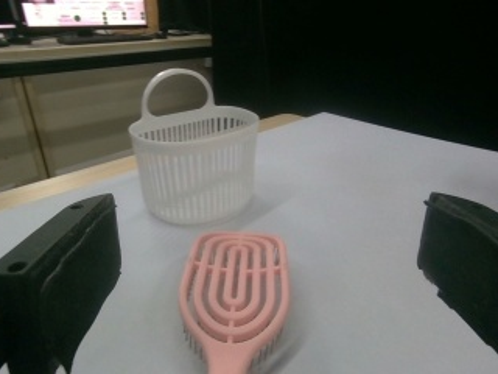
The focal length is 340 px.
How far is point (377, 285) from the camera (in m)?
0.27
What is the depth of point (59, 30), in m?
1.54
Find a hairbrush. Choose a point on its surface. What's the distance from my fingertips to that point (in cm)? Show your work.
Where the fingertips would meet: at (264, 206), depth ≈ 11.2 cm
Hairbrush: at (237, 299), depth ≈ 21.5 cm
Forward = object depth - fingertip depth = 21.5 - 11.2 = 10.3 cm
Right of the fingertips ≈ -0.7 cm
Down from the fingertips ≈ 6.6 cm
Distance = sqrt(forward^2 + right^2 + down^2) = sqrt(10.3^2 + (-0.7)^2 + 6.6^2) = 12.3 cm
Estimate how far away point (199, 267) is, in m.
0.24
